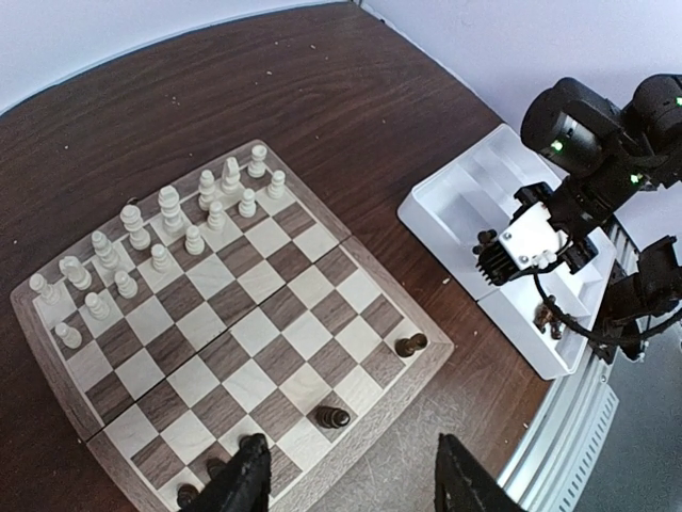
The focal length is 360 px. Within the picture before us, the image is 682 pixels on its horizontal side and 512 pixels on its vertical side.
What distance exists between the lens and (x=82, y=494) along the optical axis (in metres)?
0.187

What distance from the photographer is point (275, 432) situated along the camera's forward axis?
241 mm

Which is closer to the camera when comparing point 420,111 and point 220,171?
point 220,171

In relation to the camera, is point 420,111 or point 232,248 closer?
point 232,248

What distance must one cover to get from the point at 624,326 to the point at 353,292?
1.437ft

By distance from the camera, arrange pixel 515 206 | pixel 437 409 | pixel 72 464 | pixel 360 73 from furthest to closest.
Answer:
pixel 360 73 > pixel 515 206 > pixel 437 409 > pixel 72 464

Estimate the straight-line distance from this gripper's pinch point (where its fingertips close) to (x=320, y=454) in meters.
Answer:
0.175

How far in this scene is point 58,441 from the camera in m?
0.198

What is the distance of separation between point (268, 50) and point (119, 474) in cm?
54.3

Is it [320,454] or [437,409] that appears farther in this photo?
[437,409]

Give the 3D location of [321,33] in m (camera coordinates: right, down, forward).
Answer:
(-0.050, -0.395, 0.522)

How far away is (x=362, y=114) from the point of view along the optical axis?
1.484ft

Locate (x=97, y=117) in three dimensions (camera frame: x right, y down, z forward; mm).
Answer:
(-299, -175, 327)

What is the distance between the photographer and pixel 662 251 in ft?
1.142

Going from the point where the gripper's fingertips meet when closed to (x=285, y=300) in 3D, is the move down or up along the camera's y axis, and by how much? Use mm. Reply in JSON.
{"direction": "up", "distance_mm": 26}

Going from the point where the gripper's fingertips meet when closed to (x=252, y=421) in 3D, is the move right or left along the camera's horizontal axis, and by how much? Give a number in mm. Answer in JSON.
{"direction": "left", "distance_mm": 73}

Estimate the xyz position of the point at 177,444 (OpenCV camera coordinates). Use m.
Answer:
(-0.123, 0.126, 0.214)

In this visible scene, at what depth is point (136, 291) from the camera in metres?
0.249

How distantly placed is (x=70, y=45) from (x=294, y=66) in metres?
0.330

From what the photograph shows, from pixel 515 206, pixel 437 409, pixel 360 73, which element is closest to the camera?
pixel 437 409

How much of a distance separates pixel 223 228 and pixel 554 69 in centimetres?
60.5

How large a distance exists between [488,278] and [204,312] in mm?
241

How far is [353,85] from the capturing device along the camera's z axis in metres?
0.475

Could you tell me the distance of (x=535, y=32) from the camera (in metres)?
0.484

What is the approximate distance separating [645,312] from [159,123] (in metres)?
0.664

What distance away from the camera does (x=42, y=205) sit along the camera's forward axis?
0.268 m

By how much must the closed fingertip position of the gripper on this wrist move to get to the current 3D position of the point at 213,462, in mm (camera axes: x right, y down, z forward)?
(-98, 85, 123)
